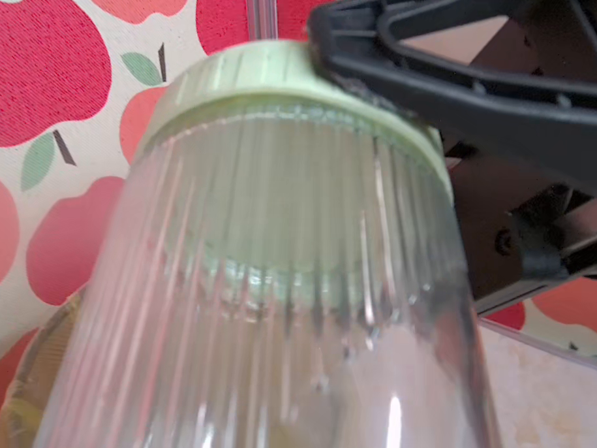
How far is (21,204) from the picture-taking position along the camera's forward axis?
0.469 metres

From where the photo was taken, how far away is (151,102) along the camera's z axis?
1.959 feet

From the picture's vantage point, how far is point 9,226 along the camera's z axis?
460 millimetres

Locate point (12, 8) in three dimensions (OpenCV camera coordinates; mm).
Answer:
(-292, -205, 430)

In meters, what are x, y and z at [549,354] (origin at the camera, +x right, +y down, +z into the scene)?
(0.340, 0.170, 0.628)

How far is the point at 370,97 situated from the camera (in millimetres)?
87

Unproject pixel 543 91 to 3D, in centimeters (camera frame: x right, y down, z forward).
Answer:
(4.6, -2.3, 8.8)

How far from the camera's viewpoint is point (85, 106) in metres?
0.516

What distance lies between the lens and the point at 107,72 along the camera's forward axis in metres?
0.534

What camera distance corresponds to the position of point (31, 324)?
1.642ft

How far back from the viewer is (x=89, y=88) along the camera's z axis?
516 millimetres

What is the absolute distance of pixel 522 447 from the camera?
1.701 feet
